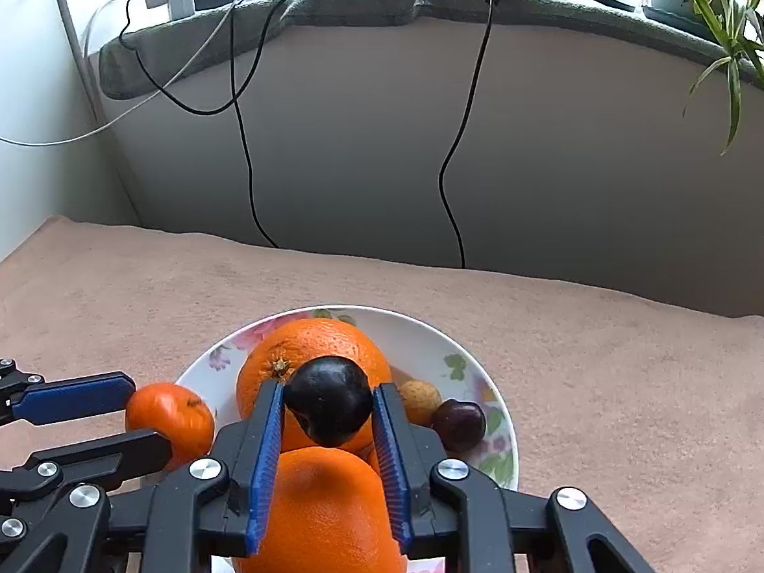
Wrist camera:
[INFO] width across the dark plum located at (328, 408): 24 mm
[INFO] distance the small brown fruit located at (419, 399) to the dark plum located at (328, 408): 82 mm
[INFO] closer to viewer the dark plum located at (328, 408) vs the small brown fruit located at (419, 399): The dark plum
[INFO] 3D dist the small tangerine located at (169, 418) to the dark cherry-like fruit located at (458, 425): 119 mm
